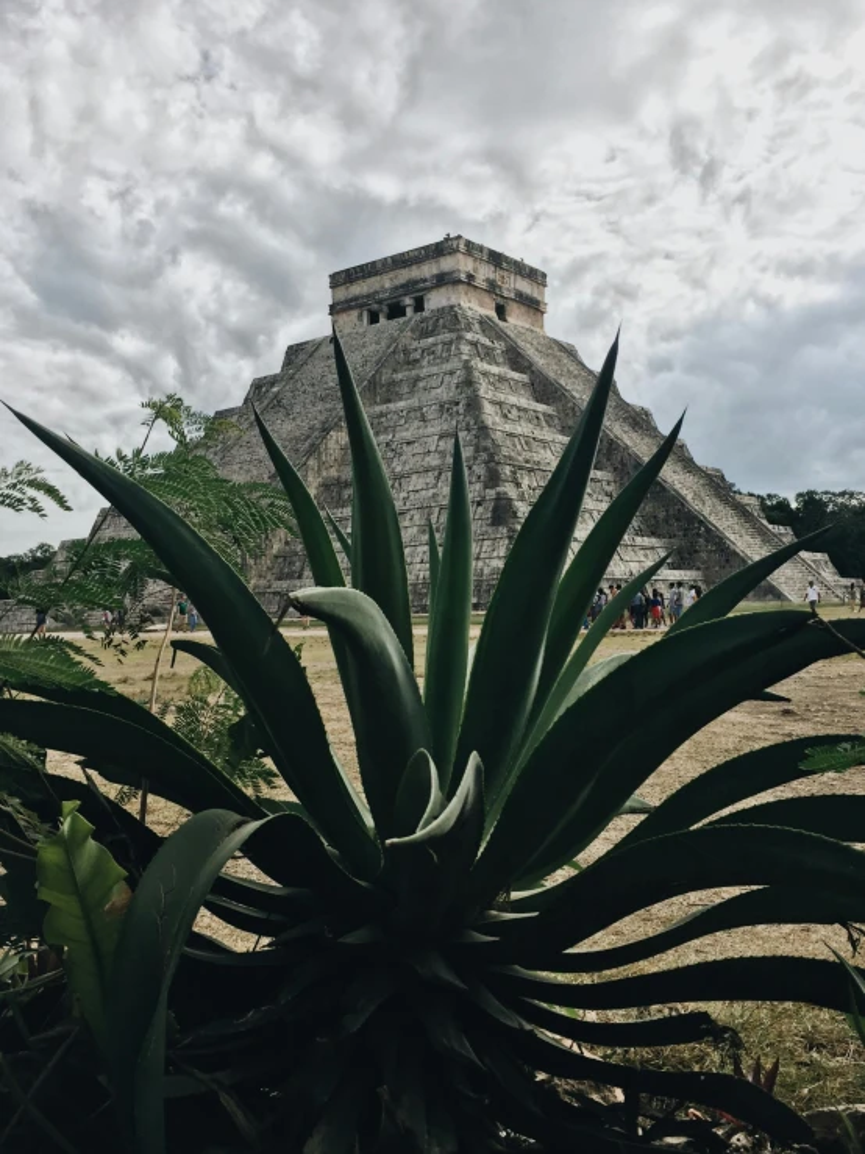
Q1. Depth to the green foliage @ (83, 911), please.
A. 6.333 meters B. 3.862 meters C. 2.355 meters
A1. C. 2.355 meters

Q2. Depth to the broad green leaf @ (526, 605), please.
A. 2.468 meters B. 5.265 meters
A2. A. 2.468 meters

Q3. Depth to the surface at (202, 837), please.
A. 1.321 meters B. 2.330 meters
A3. B. 2.330 meters

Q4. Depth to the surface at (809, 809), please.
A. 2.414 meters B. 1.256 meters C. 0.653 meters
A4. A. 2.414 meters

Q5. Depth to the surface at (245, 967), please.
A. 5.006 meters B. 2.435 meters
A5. B. 2.435 meters

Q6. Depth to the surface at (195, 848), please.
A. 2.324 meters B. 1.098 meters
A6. A. 2.324 meters

